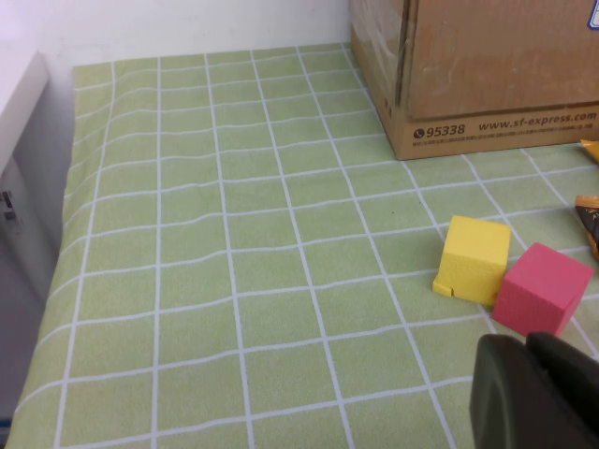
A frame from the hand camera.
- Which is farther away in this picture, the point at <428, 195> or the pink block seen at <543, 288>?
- The point at <428, 195>.
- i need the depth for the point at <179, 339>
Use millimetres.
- Approx. 345 millimetres.
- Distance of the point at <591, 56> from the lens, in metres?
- Approx. 0.417 metres.
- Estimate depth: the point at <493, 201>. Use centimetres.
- Approx. 43.0 centimetres.
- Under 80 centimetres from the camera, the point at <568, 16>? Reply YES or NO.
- YES.
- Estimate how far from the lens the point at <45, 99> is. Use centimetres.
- Approx. 65.0 centimetres.
